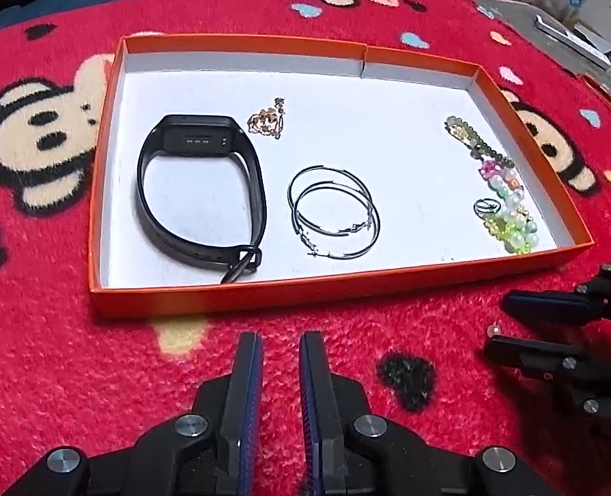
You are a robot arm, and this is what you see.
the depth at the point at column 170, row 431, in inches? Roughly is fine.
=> 3
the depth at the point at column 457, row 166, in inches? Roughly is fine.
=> 11
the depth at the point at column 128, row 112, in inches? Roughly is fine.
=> 9
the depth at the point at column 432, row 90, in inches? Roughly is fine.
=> 13
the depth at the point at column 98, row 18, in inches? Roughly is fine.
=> 12
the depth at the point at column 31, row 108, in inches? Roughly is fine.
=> 9
